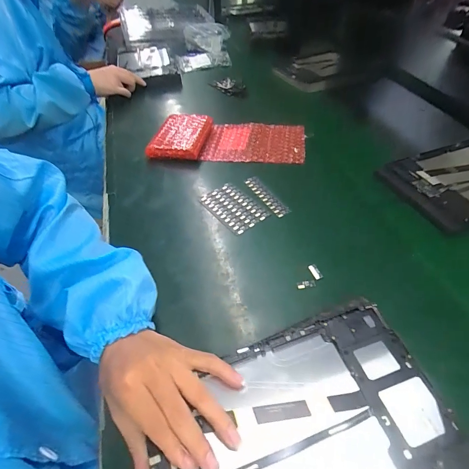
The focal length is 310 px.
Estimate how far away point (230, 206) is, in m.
0.466
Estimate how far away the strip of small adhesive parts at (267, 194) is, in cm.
48.0
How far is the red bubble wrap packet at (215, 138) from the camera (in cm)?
57.9
